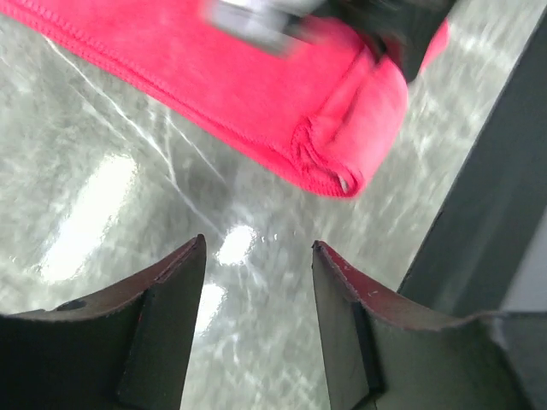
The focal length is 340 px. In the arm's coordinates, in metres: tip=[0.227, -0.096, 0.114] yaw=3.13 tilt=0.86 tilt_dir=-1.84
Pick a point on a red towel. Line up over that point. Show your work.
Red towel: at (316, 114)
Going straight down, the gripper lands at: (225, 222)
Offset right in the picture ≈ 0.066 m
Offset up in the picture ≈ 0.081 m
Picture right, in the arm's axes = (cos(yaw), sin(yaw)) = (cos(3.13), sin(3.13)) = (-1.000, 0.012)
Picture up, in the arm's axes = (-sin(yaw), cos(yaw)) = (-0.012, -1.000)
Move = offset right · picture right + offset up · picture up = 0.066 · (-1.000, 0.012) + 0.081 · (-0.012, -1.000) = (-0.067, -0.080) m
Goal = tip + move = (0.227, -0.096) + (-0.067, -0.080) = (0.160, -0.176) m
Length of the move = √((-0.067)² + (-0.080)²) = 0.104 m
Lined up before moving (within 0.02 m)? 0.104 ≥ 0.02, so no
